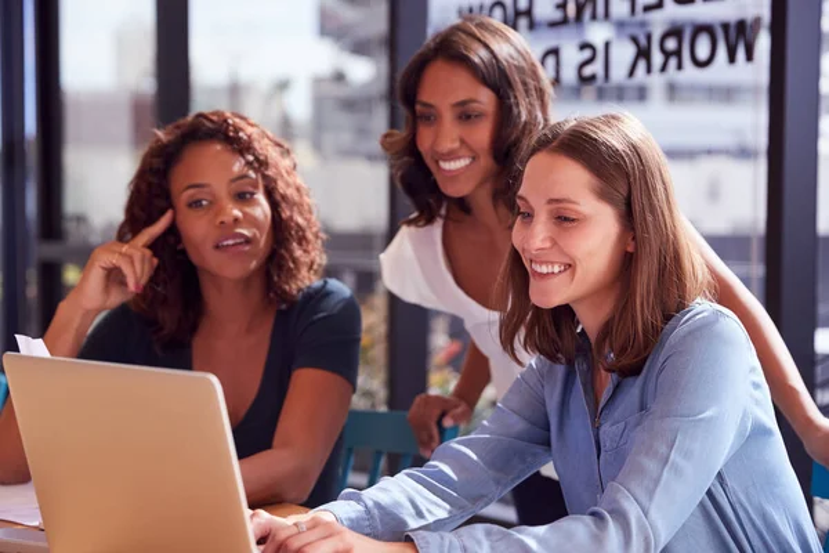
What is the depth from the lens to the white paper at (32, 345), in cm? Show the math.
Edges: (14, 335), (50, 357)
Physical size across the line of sight ≈ 6.2 cm
Apparent size = √((50 - 14)² + (357 - 335)²) = 42 px
Focal length ≈ 1090 px
Depth = focal length × physical size / apparent size = 1090 × 6.2 / 42 = 160.9 cm
